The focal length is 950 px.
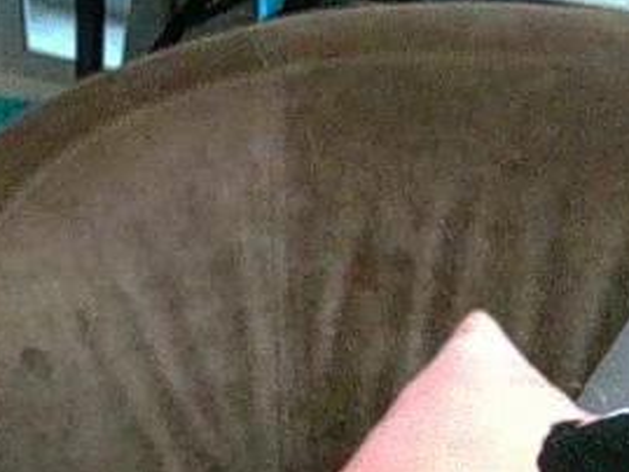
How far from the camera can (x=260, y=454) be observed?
64.0 cm

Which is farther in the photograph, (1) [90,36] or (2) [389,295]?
(1) [90,36]

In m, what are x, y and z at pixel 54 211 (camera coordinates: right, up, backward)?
(-0.158, 0.015, -0.566)

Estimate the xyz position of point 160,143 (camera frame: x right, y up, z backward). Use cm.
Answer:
(-10.0, 5.9, -61.2)

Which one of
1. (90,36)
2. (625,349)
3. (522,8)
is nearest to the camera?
(625,349)

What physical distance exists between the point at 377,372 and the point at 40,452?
222mm

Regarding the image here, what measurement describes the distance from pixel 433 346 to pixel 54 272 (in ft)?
0.799

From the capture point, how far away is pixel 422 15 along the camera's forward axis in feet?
2.297

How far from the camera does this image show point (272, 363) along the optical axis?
2.049 feet

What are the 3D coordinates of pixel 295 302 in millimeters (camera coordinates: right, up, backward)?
(-13, -44, -622)

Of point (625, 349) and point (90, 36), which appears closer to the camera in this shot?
point (625, 349)

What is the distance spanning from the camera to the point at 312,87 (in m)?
0.658

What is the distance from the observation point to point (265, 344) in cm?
62.2

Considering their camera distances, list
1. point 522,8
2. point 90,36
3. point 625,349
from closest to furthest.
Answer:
point 625,349 → point 522,8 → point 90,36

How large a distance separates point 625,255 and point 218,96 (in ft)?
0.899

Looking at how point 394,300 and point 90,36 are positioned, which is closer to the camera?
point 394,300

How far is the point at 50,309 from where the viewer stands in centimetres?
55.7

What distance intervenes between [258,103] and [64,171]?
0.468 ft

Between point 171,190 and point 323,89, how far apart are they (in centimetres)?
12.8

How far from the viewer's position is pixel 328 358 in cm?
62.6

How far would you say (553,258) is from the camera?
1.999 feet

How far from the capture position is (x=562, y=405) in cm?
39.9

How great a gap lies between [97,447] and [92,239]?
0.134 metres
